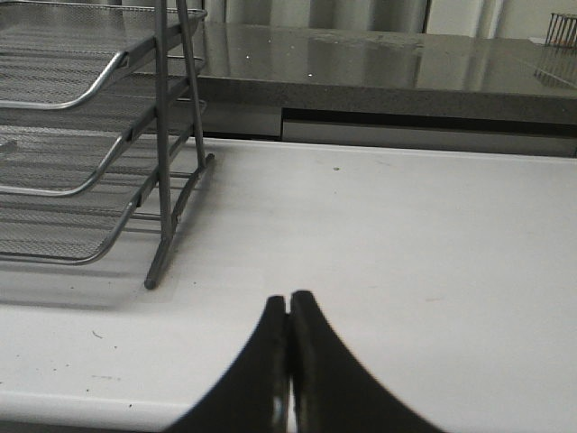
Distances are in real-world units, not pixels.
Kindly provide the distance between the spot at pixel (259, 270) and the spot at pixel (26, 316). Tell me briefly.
Looks like 19.0 centimeters.
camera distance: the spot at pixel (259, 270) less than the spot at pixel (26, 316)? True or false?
false
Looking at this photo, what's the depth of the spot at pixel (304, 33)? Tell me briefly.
It's 106.4 centimeters away.
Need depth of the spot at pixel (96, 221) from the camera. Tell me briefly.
It's roughly 45.8 centimeters from the lens.
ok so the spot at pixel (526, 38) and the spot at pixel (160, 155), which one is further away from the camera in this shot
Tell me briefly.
The spot at pixel (526, 38) is further away.
